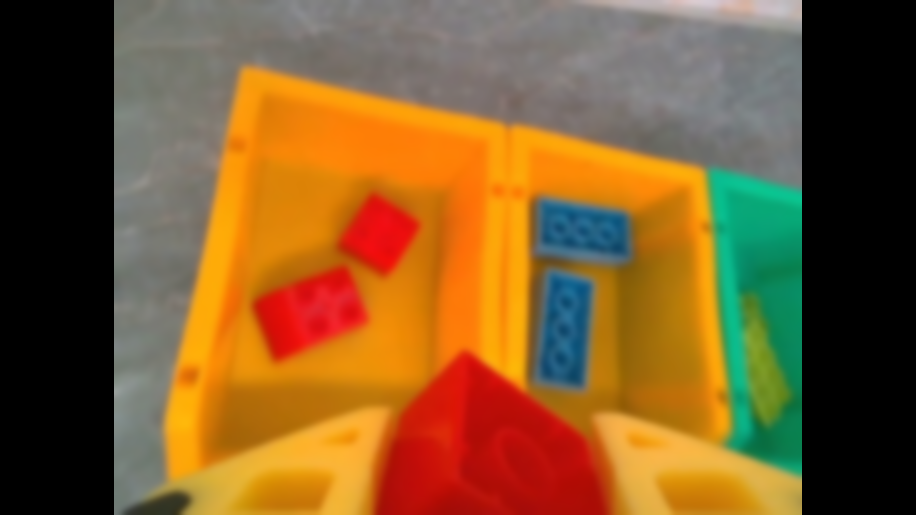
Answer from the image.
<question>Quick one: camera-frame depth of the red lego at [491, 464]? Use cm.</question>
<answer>7.7 centimeters</answer>
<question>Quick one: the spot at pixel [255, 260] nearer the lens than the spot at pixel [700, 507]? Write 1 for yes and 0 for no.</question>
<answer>0</answer>
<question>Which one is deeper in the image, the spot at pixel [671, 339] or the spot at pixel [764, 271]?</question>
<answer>The spot at pixel [764, 271]</answer>
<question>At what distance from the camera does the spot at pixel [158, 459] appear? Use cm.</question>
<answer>25.2 centimeters</answer>
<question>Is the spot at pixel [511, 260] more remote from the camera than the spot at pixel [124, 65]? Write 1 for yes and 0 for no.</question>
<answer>0</answer>
